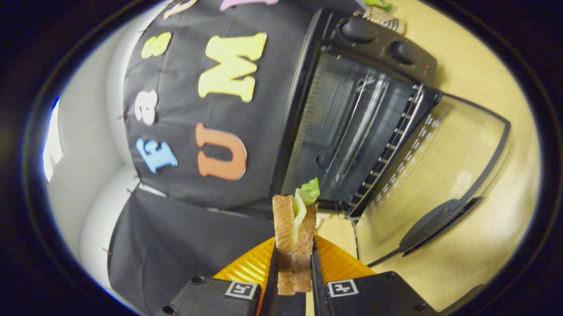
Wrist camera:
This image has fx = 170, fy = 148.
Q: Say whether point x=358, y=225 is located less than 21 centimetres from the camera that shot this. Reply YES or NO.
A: NO
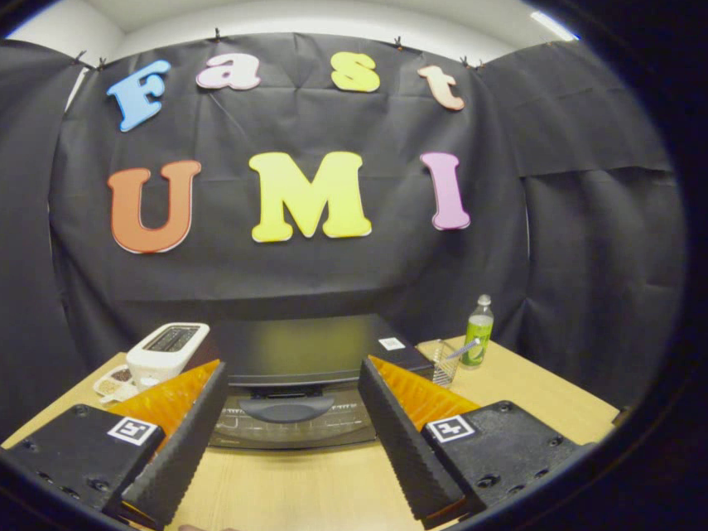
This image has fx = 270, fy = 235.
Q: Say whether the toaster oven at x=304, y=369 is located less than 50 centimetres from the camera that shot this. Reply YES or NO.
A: YES
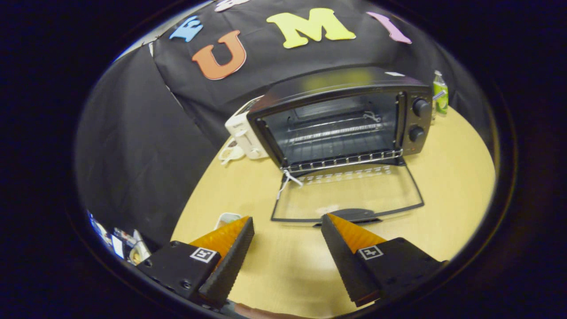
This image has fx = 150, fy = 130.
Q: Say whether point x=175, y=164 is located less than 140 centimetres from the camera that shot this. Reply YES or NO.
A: YES
